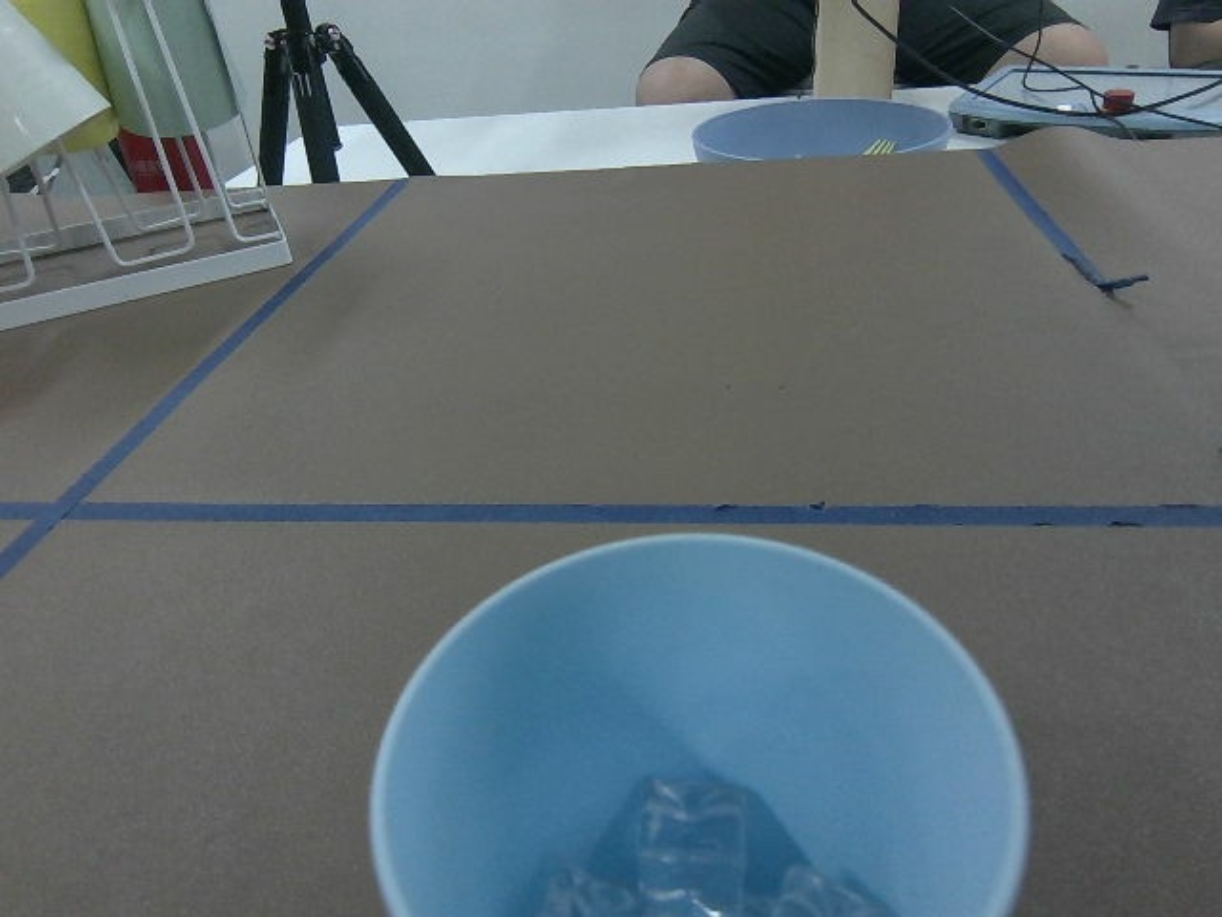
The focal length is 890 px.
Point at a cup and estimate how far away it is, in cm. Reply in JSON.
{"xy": [697, 726], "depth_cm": 15.6}
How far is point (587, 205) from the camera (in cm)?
56.0
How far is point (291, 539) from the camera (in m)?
0.296
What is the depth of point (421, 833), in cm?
11.6
